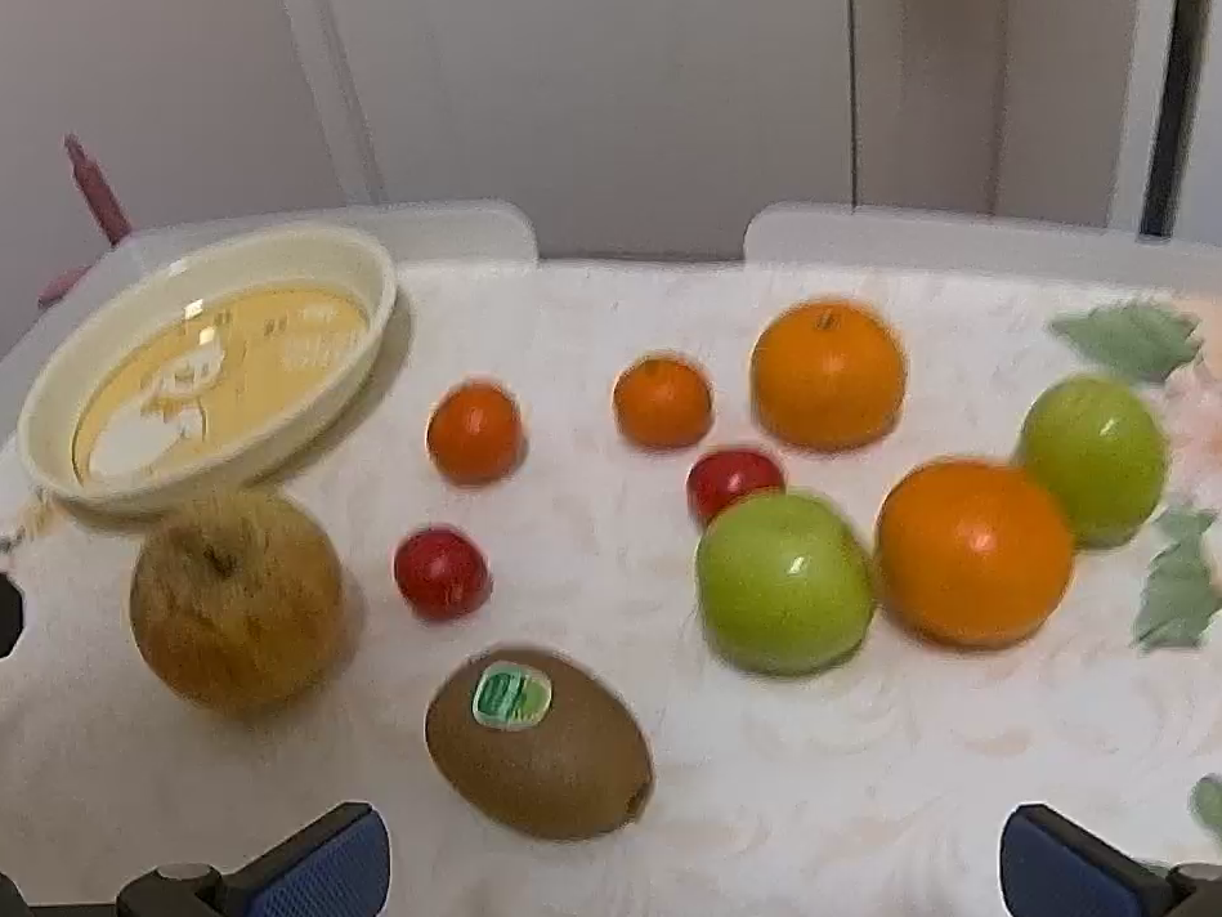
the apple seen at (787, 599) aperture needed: 0.049 m
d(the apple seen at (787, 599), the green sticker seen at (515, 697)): 0.078 m
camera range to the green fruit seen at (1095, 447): 0.285 m
